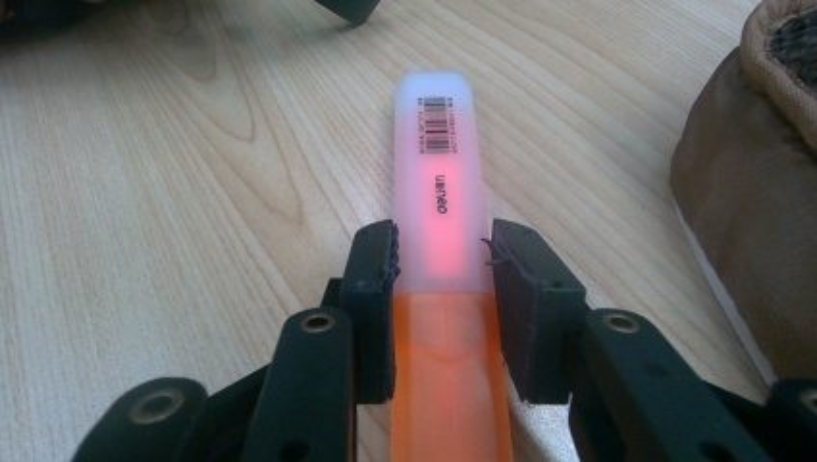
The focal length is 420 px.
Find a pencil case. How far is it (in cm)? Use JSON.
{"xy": [752, 193], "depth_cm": 9.7}
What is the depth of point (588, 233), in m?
0.120
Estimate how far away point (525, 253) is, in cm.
8.0
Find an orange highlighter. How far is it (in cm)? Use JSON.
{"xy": [438, 193], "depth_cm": 9.7}
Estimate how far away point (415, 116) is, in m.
0.113
